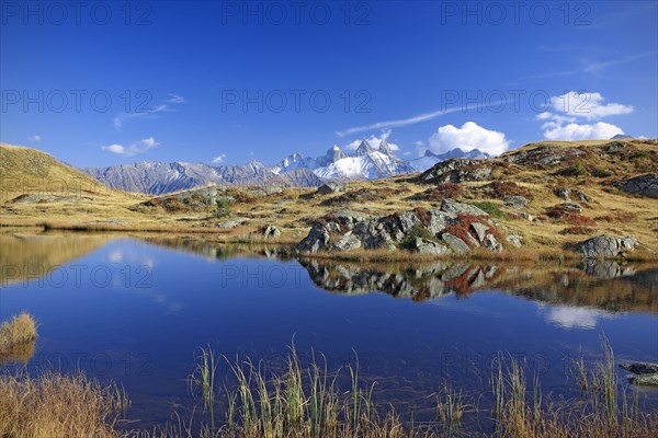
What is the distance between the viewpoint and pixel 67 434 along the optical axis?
36.4 feet

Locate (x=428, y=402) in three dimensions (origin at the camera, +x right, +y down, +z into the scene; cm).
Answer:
(347, 643, 1501)

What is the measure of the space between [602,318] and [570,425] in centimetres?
1682

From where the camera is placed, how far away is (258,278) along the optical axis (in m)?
39.2

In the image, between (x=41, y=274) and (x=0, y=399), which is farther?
(x=41, y=274)

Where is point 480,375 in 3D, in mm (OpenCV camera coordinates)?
(6259, 6440, 17672)

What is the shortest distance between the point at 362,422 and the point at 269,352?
7.67 m

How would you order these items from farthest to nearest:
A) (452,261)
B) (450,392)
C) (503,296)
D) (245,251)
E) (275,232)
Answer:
(275,232), (245,251), (452,261), (503,296), (450,392)

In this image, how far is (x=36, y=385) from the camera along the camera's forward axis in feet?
49.6

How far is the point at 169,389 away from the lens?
15.8 metres

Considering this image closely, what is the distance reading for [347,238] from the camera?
53.6 meters

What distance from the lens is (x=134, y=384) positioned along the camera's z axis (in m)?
16.1

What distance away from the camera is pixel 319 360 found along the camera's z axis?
19.1 metres

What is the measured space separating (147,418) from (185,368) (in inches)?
173

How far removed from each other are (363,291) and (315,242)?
21087 mm

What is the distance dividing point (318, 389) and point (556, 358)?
11616 mm

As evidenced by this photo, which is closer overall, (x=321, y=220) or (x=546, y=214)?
(x=321, y=220)

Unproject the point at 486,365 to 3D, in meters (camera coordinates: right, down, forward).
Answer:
(6.93, 6.45, 18.89)

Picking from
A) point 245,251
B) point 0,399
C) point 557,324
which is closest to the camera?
point 0,399

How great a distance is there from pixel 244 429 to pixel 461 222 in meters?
47.7

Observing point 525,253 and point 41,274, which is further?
point 525,253

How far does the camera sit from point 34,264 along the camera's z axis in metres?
43.1

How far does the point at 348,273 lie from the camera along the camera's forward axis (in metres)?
42.1
